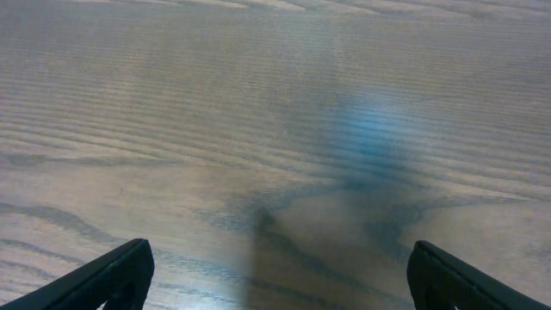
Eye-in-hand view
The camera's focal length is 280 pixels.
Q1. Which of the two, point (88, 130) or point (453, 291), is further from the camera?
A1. Farther: point (88, 130)

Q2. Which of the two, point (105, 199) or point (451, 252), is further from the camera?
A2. Farther: point (105, 199)

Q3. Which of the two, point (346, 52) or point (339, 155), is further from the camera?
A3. Farther: point (346, 52)

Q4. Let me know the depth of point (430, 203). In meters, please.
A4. Looks like 0.191 m.

